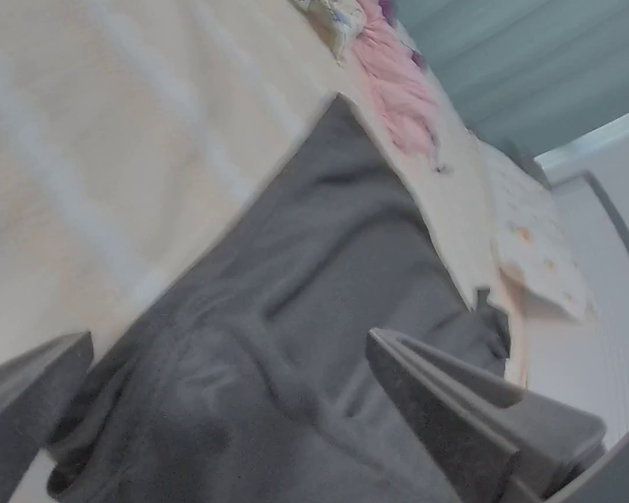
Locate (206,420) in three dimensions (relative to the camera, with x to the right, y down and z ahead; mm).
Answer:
(-38, 67, 107)

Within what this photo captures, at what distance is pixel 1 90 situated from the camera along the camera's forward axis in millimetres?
63

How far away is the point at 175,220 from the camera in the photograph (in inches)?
4.85

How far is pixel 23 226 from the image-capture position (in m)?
0.07

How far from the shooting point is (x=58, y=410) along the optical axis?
0.06 meters

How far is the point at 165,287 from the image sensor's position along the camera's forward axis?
4.50 inches

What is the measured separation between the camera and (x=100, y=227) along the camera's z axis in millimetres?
95

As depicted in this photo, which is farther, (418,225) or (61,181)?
(418,225)

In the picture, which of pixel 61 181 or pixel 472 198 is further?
pixel 472 198

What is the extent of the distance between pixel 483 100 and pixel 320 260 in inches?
65.35

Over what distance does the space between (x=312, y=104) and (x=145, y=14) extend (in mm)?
149

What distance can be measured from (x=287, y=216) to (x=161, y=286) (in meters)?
0.09

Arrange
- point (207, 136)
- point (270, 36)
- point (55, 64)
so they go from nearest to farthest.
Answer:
point (55, 64), point (207, 136), point (270, 36)

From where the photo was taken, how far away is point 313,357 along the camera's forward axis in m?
0.16

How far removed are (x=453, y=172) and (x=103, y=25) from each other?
0.65 metres

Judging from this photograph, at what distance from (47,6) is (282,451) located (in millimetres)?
245

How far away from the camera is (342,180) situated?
9.00 inches

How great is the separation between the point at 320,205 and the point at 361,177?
7.0 centimetres

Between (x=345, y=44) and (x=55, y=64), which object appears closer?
(x=55, y=64)

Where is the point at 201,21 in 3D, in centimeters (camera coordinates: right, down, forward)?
(-6.8, -15.3, 15.6)

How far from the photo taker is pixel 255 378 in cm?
12.9

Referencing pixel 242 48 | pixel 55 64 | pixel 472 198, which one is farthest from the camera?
pixel 472 198

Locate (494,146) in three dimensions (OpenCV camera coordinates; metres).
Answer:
(1.011, -0.518, 1.552)
